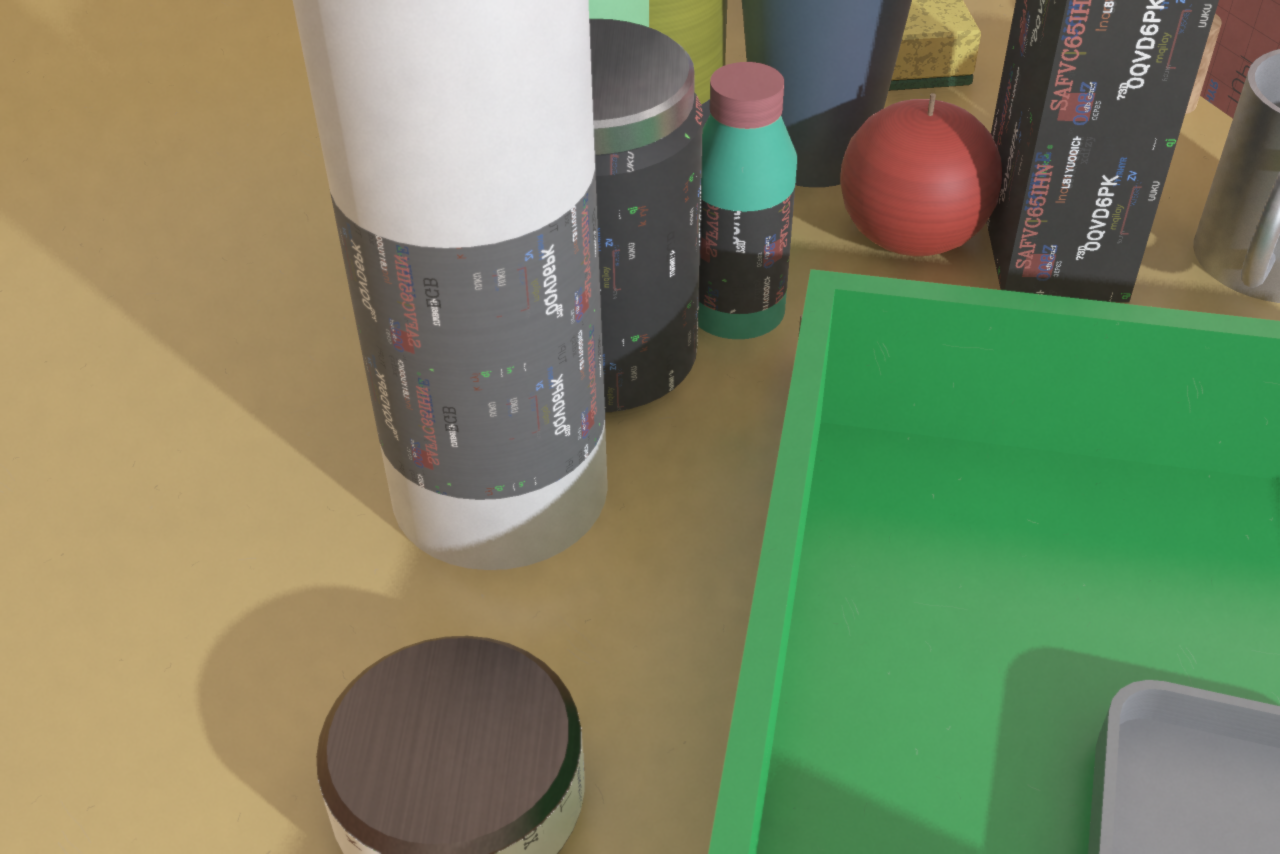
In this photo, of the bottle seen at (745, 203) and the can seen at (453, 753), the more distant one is the bottle.
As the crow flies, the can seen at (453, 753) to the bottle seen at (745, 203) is 10 inches.
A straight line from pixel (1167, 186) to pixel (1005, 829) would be 16 inches long.
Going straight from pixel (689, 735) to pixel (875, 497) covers 5 inches.
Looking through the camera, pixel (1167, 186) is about 29 inches away.
